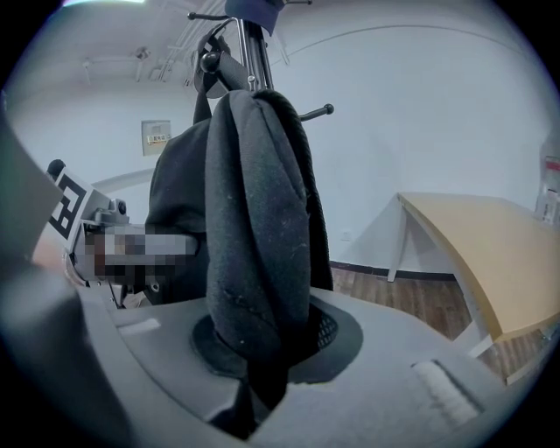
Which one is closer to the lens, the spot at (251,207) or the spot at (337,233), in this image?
The spot at (251,207).
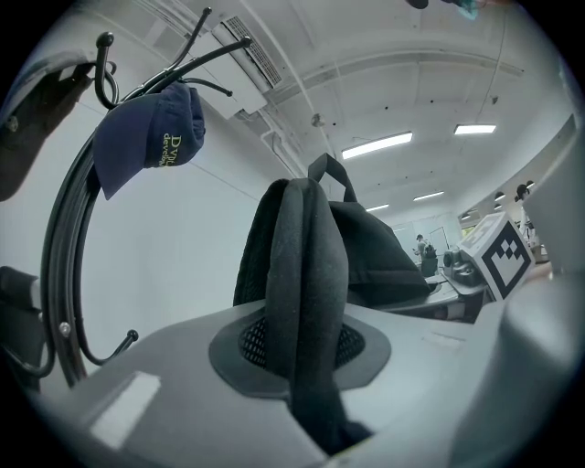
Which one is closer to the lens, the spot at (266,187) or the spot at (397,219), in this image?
The spot at (266,187).
